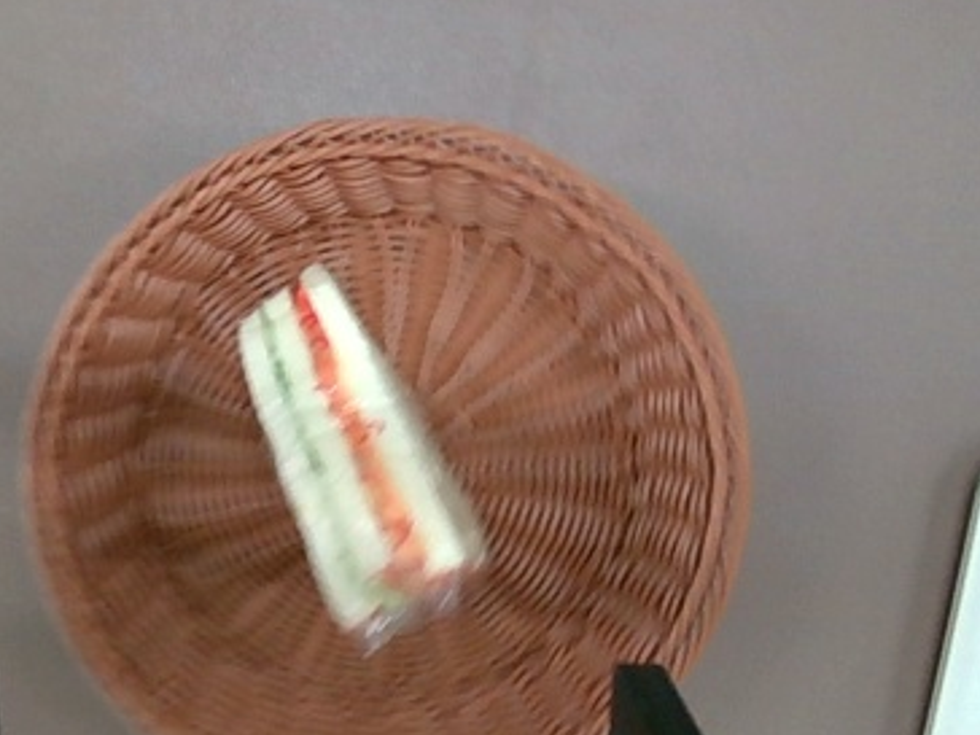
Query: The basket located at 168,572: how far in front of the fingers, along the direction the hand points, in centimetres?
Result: 29.4 cm
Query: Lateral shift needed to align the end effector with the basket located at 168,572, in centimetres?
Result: left: 8.6 cm
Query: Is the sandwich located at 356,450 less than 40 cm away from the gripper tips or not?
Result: yes
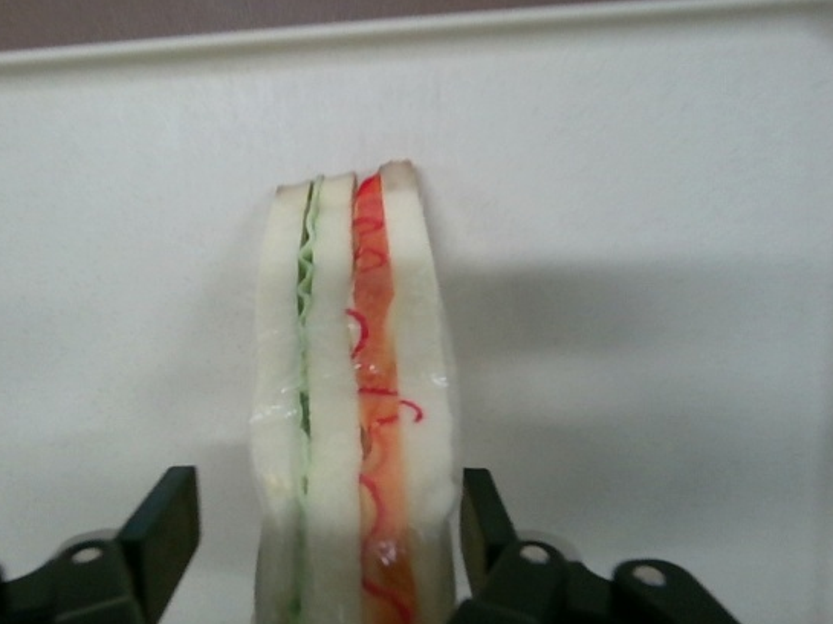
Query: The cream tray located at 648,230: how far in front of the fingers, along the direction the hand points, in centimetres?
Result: 4.4 cm
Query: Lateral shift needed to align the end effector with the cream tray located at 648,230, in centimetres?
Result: right: 10.2 cm
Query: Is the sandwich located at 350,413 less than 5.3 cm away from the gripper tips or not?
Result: yes
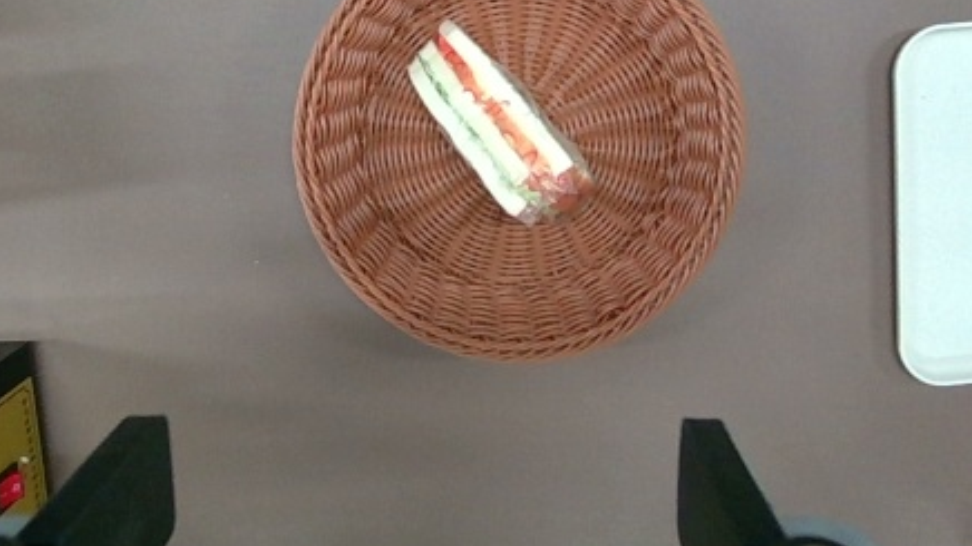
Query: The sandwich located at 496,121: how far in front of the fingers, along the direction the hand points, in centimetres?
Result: 35.7 cm
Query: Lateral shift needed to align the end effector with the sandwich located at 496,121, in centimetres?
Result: right: 1.4 cm
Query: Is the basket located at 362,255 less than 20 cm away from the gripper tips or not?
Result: no
